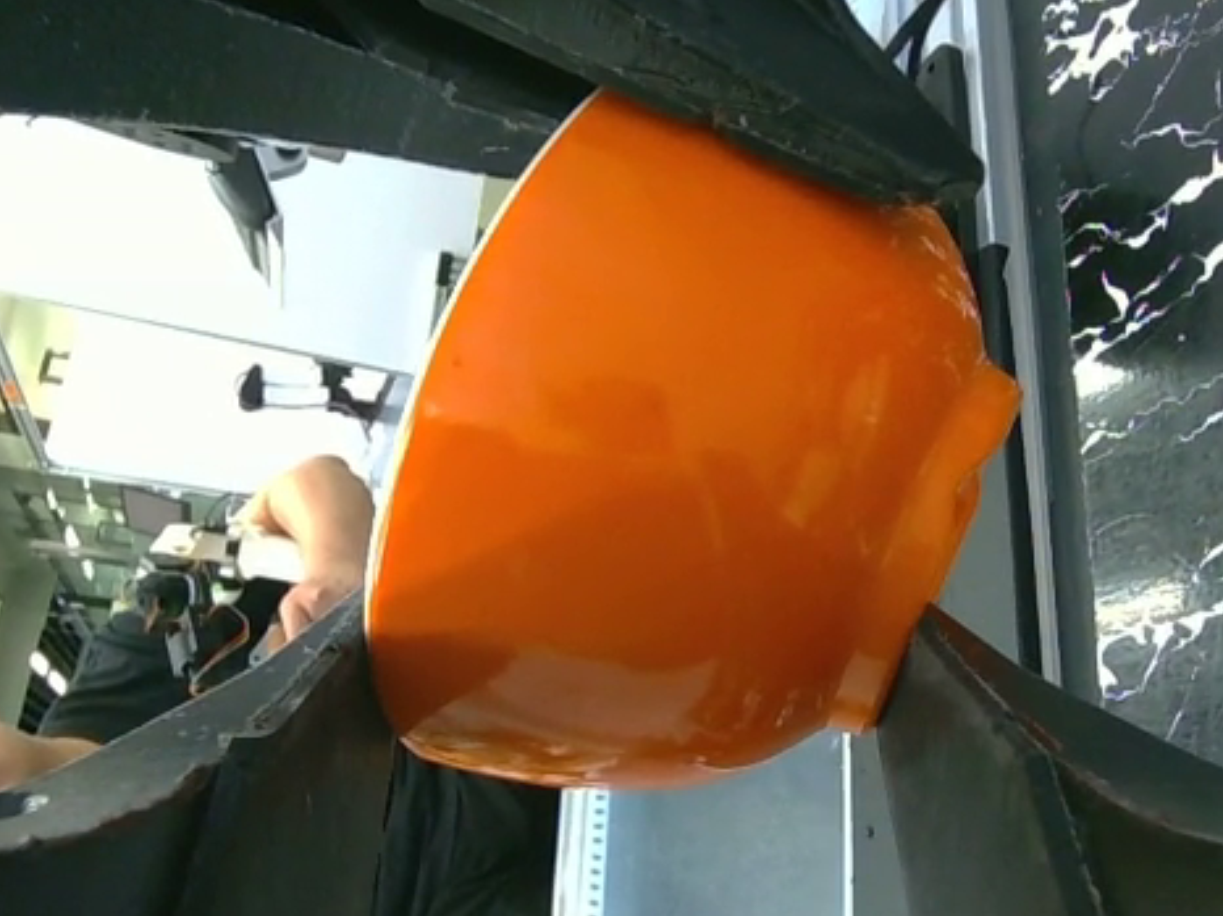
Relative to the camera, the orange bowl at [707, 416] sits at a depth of 11.1 cm.
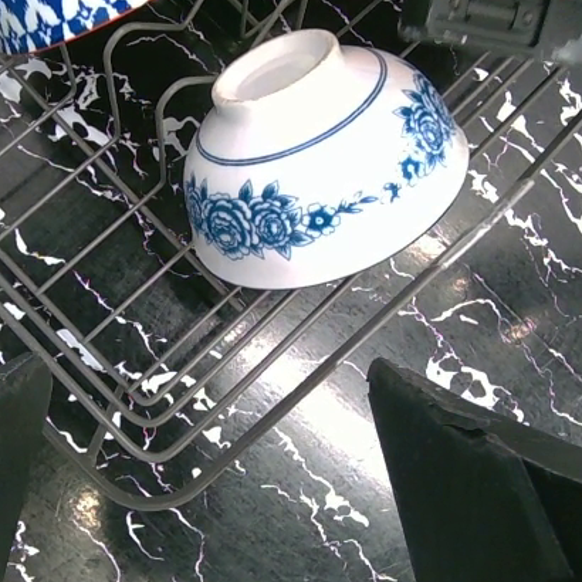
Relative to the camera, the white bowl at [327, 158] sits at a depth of 18.0 cm.
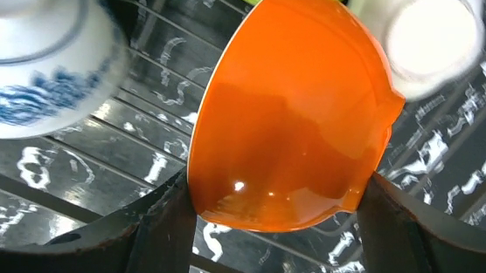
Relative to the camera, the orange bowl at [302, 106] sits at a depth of 10.8 cm.
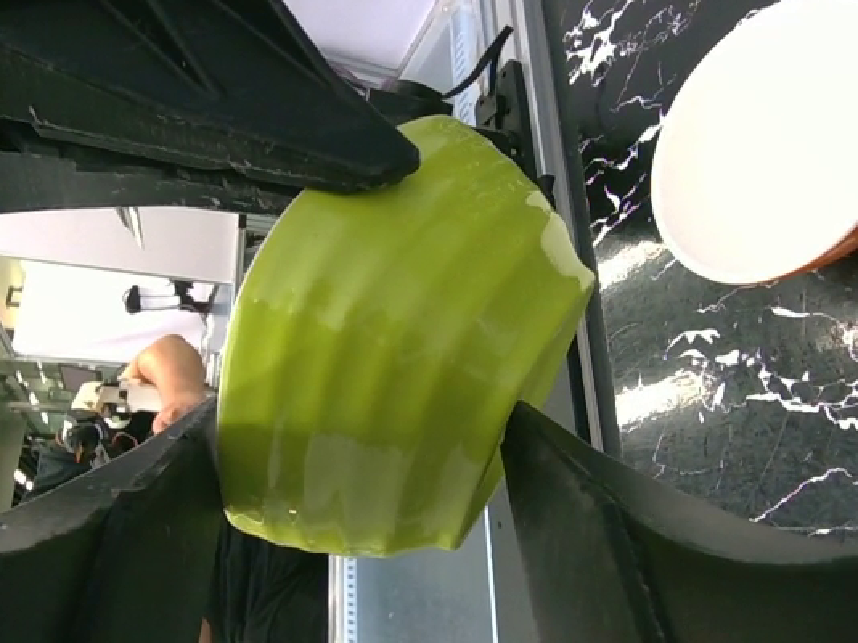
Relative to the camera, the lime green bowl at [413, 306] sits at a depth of 10.9 cm.
